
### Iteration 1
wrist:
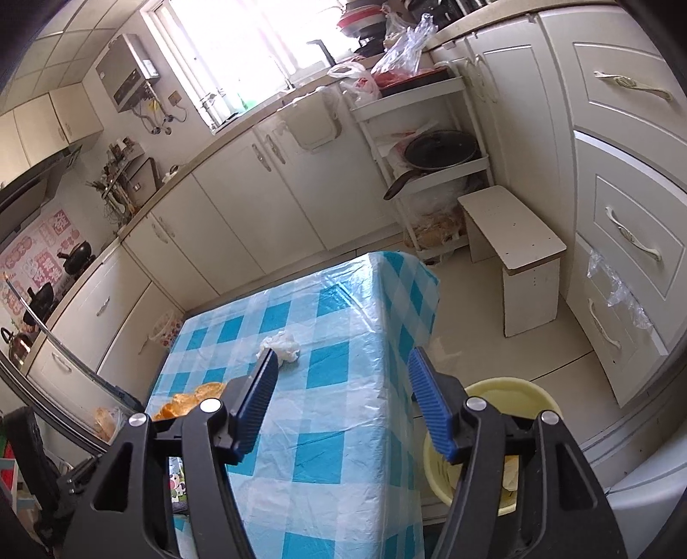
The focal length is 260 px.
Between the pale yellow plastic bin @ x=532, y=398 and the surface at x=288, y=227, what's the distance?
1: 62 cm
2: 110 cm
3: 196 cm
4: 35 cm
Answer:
2
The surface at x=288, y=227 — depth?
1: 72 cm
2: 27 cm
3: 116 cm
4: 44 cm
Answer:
3
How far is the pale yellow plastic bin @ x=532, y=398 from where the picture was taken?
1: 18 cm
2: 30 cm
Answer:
2

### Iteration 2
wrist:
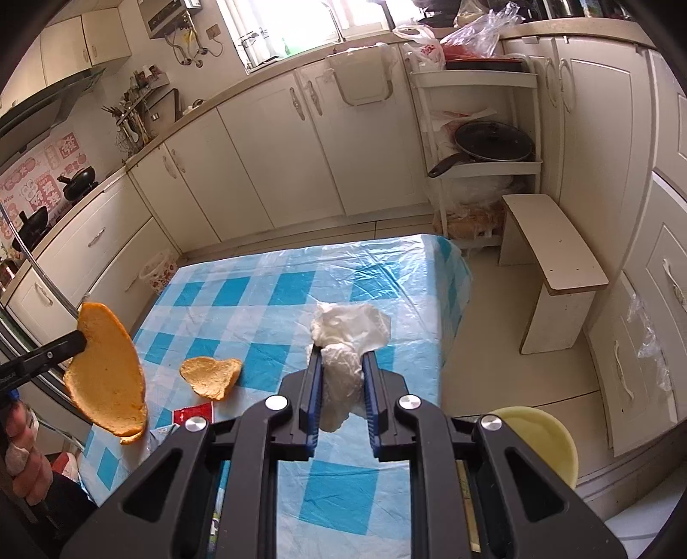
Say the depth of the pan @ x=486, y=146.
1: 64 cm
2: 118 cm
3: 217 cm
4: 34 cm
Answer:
1
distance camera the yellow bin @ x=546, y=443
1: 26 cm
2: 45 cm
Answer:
1
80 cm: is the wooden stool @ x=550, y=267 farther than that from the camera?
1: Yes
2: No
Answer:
2

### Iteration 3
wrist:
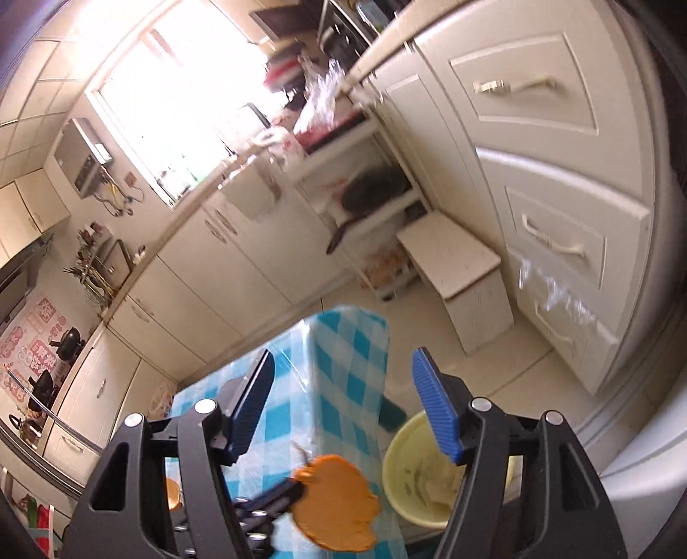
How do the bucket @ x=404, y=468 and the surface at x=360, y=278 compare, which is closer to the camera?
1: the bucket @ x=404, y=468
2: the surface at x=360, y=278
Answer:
1
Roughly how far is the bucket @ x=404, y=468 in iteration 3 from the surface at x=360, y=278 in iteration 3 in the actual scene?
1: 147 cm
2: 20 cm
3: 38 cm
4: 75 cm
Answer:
4

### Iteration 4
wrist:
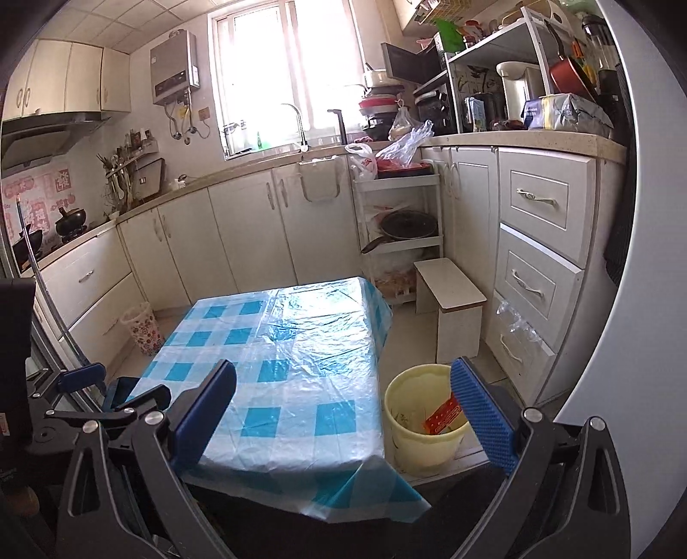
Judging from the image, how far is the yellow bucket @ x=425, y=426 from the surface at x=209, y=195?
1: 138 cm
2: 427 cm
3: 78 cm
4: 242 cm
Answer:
1
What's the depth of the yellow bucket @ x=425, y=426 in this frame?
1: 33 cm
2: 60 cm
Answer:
2
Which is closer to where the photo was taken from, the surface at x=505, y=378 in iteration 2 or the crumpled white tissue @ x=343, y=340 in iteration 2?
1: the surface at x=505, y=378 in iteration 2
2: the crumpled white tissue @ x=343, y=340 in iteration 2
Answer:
2

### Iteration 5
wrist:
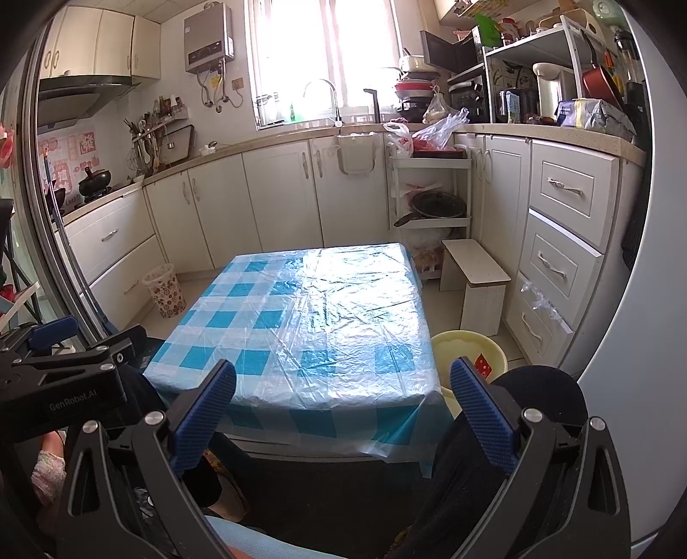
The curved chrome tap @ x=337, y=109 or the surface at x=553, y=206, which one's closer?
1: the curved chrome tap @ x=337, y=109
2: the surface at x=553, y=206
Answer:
2
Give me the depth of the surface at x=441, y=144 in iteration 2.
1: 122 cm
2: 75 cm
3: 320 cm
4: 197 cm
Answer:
2
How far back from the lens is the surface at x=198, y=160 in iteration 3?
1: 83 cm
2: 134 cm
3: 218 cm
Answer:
2
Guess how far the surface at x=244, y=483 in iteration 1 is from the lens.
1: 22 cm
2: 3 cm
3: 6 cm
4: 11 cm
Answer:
1
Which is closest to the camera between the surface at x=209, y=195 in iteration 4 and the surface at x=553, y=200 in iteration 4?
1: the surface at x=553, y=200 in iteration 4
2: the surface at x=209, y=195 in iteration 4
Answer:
1
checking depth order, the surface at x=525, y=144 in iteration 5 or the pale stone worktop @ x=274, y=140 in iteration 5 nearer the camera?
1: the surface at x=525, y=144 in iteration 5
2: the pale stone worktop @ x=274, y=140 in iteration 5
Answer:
1
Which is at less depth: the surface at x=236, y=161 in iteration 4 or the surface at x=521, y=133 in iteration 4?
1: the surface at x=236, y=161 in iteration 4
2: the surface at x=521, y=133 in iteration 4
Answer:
2
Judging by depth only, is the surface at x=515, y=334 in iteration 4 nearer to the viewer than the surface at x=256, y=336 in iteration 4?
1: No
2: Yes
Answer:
1
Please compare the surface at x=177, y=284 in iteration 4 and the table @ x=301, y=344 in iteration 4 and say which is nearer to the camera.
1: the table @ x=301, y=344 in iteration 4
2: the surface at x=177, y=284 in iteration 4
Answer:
1
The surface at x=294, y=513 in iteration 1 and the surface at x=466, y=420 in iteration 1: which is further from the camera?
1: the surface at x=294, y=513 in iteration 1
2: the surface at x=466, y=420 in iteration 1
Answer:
1
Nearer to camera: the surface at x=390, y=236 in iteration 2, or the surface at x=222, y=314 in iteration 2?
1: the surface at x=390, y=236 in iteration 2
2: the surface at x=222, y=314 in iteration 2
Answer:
2
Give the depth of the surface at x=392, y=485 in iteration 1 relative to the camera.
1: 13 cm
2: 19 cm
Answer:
2
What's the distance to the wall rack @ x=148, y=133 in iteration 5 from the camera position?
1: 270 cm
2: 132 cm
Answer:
2
